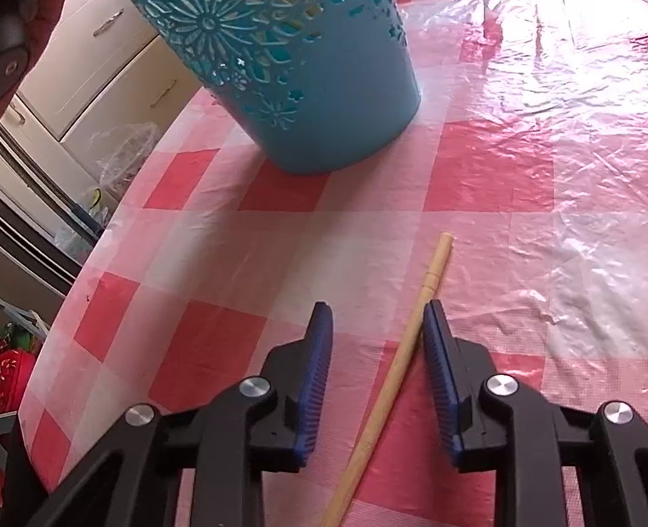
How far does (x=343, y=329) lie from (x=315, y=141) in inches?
3.59

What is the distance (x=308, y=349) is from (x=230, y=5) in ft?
0.403

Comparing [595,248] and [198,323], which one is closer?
[595,248]

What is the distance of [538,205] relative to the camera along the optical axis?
13.1 cm

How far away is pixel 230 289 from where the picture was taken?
185 millimetres

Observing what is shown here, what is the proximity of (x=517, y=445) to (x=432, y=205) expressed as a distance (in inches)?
4.46

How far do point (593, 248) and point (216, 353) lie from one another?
0.524ft

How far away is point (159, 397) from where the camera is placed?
0.170m

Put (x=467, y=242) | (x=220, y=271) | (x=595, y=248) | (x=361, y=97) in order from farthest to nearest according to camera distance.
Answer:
(x=220, y=271) > (x=361, y=97) > (x=467, y=242) > (x=595, y=248)

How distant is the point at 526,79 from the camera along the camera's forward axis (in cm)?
16.7

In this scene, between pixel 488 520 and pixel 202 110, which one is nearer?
pixel 488 520

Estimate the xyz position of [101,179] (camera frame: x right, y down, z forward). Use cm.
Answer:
(-62.7, -21.0, 92.8)

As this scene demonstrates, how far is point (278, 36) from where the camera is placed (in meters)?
0.131

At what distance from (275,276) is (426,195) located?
0.077m

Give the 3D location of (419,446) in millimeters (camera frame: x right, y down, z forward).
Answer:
(28, 58, 109)

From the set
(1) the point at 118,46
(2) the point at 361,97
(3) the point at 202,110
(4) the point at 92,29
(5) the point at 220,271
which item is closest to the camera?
(2) the point at 361,97

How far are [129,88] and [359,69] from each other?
4.007 ft

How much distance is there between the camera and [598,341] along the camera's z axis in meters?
0.096

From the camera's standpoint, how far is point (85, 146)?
0.982 metres

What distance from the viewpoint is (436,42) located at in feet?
0.729

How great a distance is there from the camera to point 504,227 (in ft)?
0.440

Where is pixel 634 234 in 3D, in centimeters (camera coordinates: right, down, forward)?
(10.9, -0.7, 10.4)

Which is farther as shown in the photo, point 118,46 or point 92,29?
point 118,46
